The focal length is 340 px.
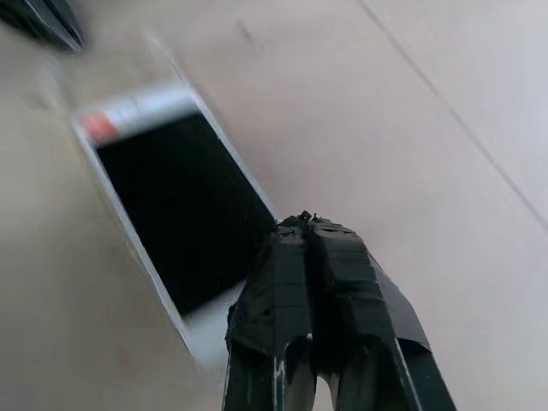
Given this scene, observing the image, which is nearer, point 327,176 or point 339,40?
point 327,176

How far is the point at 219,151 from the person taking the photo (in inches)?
6.55

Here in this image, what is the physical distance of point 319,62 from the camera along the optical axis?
0.205 metres

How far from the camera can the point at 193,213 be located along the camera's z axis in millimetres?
151

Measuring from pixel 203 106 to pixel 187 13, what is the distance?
67mm

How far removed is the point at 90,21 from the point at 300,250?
18.3cm

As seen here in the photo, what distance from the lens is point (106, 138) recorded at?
0.515ft

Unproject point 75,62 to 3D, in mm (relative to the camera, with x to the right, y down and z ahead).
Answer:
(-98, -72, 169)

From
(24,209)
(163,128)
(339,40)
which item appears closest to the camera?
(24,209)

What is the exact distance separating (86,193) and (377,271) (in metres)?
0.129

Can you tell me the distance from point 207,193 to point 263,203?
26mm

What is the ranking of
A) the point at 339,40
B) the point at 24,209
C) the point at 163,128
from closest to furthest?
the point at 24,209
the point at 163,128
the point at 339,40

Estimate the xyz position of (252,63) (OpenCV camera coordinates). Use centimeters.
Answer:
(-1.1, -8.0, 19.3)

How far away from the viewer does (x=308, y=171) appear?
0.564ft

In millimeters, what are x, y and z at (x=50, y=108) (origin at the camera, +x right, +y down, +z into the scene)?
(-103, -45, 157)

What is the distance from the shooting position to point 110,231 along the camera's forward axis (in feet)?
0.463

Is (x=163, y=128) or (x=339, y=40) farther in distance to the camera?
(x=339, y=40)

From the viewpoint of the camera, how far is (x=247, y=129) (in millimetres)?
174

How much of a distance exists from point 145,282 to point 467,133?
202 millimetres

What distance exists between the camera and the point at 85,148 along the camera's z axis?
0.153m

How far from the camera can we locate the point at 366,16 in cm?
23.2

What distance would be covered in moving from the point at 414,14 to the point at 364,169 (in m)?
0.148

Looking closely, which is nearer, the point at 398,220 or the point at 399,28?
the point at 398,220
